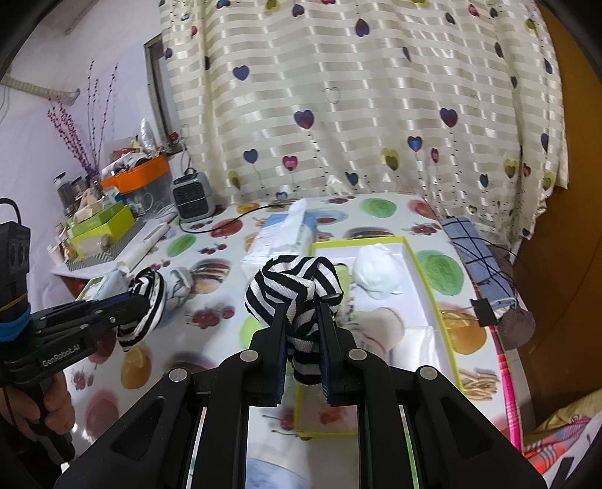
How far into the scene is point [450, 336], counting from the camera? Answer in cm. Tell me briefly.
The camera's distance to point [450, 336] comes out to 22.4 centimeters.
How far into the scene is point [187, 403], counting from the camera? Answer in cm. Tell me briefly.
The camera's distance to point [187, 403] comes out to 5.4 centimeters.
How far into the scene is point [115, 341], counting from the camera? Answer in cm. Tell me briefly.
The camera's distance to point [115, 341] comes out to 28.5 centimeters.
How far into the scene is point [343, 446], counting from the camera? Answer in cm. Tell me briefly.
The camera's distance to point [343, 446] comes out to 15.5 centimeters.
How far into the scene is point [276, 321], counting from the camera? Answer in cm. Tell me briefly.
The camera's distance to point [276, 321] comes out to 9.7 centimeters.
